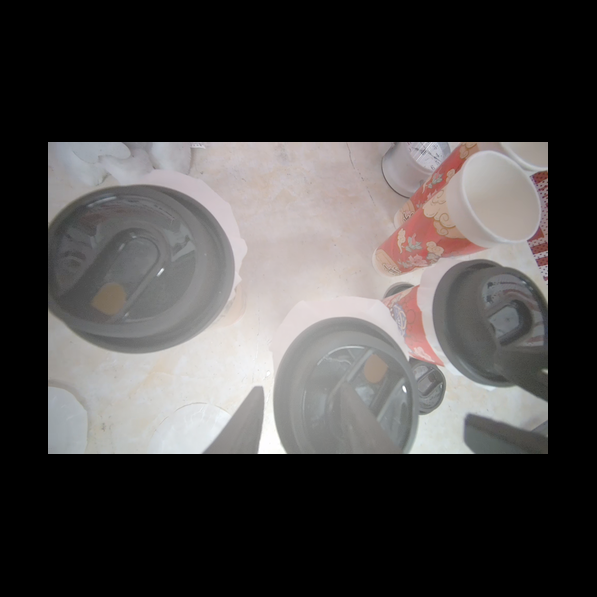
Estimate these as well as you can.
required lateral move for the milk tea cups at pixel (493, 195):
right
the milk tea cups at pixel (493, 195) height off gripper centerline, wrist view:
up by 9.3 cm
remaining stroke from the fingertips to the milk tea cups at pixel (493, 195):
14.7 cm
